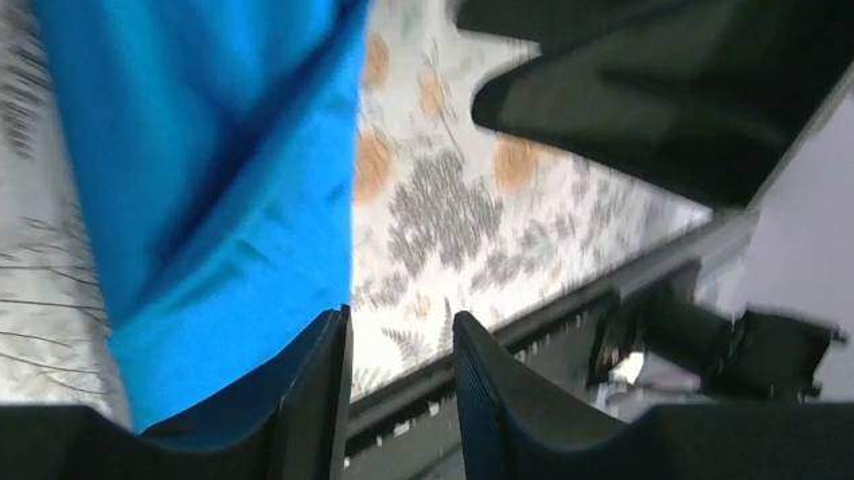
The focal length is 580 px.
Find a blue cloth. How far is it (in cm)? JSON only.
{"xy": [203, 7], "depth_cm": 14.1}
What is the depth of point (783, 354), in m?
0.43
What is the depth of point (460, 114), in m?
0.25
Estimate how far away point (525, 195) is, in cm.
31.6
